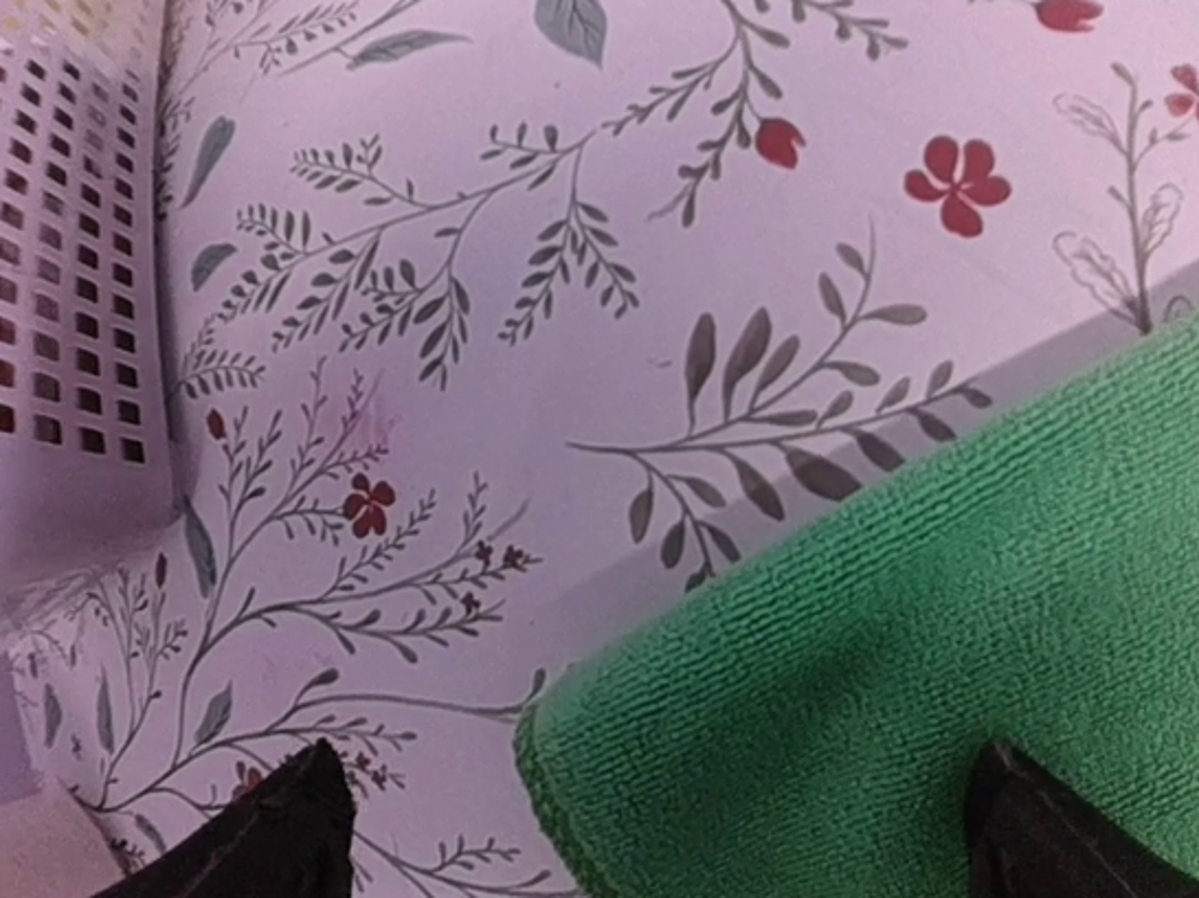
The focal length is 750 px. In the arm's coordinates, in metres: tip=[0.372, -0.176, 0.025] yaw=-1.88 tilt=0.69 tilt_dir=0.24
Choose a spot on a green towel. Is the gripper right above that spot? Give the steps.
Green towel: pixel (1114, 582)
Spot straight below the gripper: (675, 785)
Error right in the image ≈ 0.061 m
Error up in the image ≈ 0.029 m
Image right, in the arm's axes = (cos(yaw), sin(yaw)) = (cos(-1.88), sin(-1.88)) = (-0.304, -0.953)
Image up, in the arm's axes = (-sin(yaw), cos(yaw)) = (0.953, -0.304)
Move = error right × image right + error up × image up = 0.061 × (-0.304, -0.953) + 0.029 × (0.953, -0.304) = (0.009, -0.067) m
New position = tip + move = (0.372, -0.176) + (0.009, -0.067) = (0.381, -0.243) m
Length of the move = √(0.009² + (-0.067)²) = 0.068 m
Lined up (within 0.02 m)? 0.068 ≥ 0.02, so no
